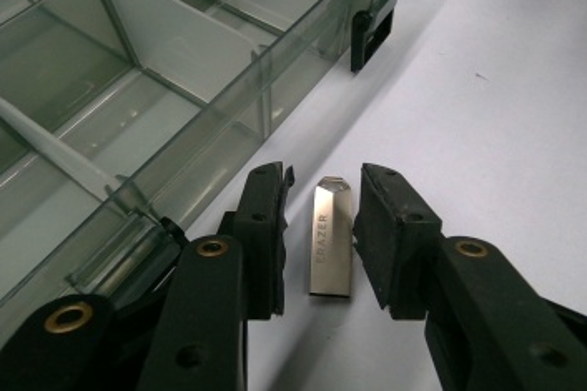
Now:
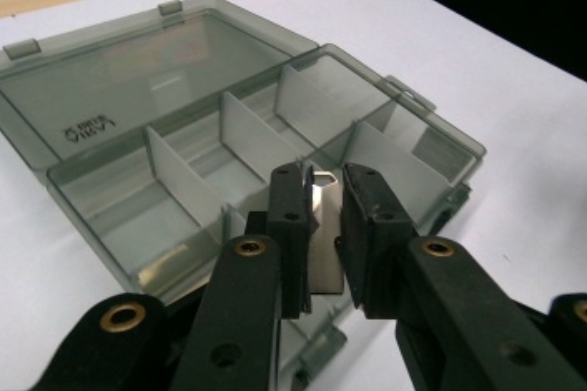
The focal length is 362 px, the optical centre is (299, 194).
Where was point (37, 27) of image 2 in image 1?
out of view
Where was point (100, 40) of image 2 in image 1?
out of view
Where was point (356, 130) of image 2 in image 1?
out of view
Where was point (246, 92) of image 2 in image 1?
out of view
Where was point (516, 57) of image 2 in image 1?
out of view
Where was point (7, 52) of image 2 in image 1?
out of view
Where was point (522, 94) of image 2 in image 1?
out of view
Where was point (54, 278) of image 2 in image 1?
out of view
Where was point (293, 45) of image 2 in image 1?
out of view
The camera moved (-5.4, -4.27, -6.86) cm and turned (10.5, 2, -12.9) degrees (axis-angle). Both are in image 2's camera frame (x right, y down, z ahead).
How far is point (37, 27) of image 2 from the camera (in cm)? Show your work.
In image 1: out of view, so can't triangulate
Depth by eye ≈ 27.1 cm
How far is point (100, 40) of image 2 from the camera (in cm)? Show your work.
In image 1: out of view, so can't triangulate
Depth by eye ≈ 26.5 cm
